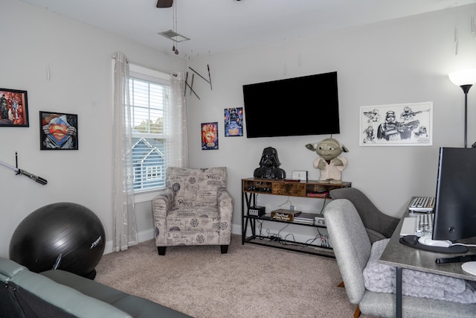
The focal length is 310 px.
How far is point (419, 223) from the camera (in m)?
1.773
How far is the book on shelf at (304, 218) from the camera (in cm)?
350.6
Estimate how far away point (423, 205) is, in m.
2.514
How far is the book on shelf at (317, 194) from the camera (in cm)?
339.4
